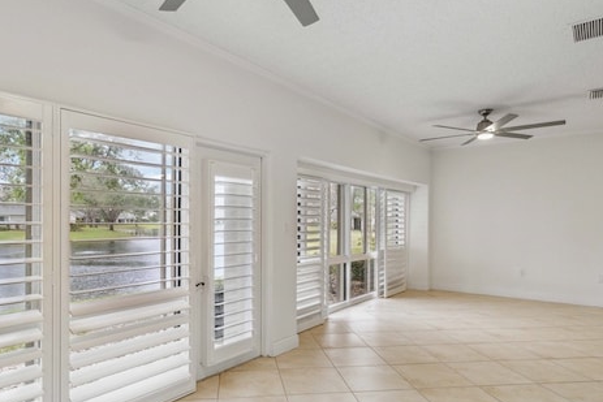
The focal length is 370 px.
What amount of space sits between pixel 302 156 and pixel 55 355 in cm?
286

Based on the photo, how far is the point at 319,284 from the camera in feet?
15.5

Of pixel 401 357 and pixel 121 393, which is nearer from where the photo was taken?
pixel 121 393

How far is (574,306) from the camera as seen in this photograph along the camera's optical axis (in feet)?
19.9

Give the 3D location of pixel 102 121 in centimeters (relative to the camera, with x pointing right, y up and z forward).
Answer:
(-123, 49, 222)

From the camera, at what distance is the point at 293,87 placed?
3.87m

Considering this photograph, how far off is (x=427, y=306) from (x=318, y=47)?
4419mm

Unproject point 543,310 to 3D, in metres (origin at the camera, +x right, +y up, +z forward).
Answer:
(3.61, -1.67, 5.76)

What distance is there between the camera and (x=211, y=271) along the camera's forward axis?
118 inches

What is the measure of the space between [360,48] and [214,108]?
1299 millimetres

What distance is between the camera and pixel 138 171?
95.2 inches

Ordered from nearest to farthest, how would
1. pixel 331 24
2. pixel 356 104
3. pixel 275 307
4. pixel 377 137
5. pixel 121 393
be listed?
1. pixel 121 393
2. pixel 331 24
3. pixel 275 307
4. pixel 356 104
5. pixel 377 137

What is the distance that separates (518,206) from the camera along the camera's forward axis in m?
6.73

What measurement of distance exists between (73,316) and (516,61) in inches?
159

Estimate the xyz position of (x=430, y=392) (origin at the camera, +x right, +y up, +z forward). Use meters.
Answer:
(1.00, -1.51, 2.89)

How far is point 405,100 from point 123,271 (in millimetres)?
3643

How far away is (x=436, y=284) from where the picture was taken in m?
7.36

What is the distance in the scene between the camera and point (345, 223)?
5.46 metres

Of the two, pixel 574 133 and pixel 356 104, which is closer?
pixel 356 104

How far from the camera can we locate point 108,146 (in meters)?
2.27

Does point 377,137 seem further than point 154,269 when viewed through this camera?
Yes

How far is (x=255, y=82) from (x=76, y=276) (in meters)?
2.26

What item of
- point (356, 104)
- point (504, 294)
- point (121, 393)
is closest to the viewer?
point (121, 393)
